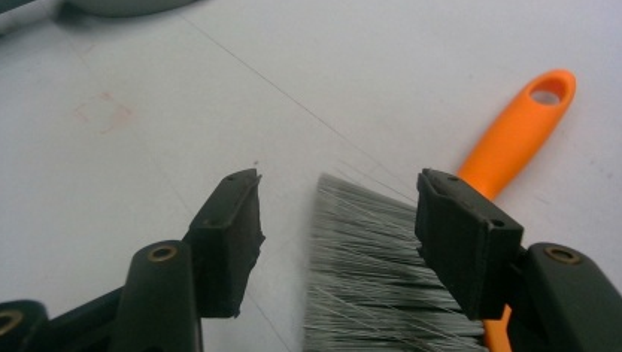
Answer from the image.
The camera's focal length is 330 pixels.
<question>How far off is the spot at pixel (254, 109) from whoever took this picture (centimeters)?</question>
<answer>21.2 centimeters.</answer>
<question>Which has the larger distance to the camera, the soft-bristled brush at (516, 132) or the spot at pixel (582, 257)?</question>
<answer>The soft-bristled brush at (516, 132).</answer>
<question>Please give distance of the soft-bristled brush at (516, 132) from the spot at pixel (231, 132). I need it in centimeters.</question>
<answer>15.9 centimeters.</answer>
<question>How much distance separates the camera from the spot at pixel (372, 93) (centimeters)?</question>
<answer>20.7 centimeters.</answer>
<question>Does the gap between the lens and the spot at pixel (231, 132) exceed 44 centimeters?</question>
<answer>Nope.</answer>
